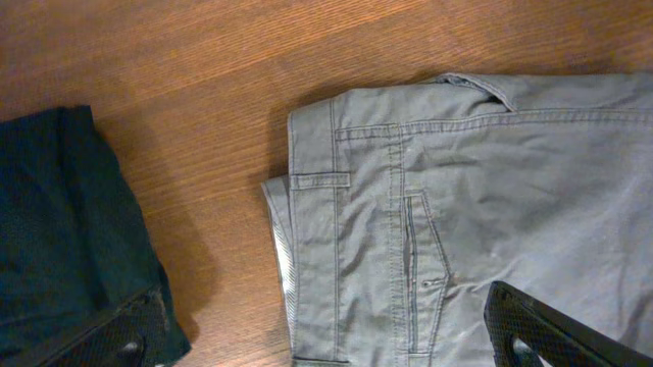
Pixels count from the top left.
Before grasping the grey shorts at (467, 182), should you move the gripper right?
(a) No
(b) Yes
b
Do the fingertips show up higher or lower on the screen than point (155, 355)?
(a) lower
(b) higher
b
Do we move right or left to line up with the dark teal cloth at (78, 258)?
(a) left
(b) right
a
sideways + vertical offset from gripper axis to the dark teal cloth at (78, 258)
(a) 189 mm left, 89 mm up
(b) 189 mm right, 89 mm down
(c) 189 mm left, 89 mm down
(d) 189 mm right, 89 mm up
c
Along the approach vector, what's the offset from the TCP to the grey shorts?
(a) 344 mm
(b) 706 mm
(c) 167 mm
c
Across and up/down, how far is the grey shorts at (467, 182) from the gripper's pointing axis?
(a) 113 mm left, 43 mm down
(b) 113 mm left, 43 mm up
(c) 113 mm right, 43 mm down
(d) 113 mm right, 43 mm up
c
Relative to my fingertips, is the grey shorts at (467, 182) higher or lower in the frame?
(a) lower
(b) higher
b
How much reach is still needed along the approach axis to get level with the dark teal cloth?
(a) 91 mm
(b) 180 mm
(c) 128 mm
c
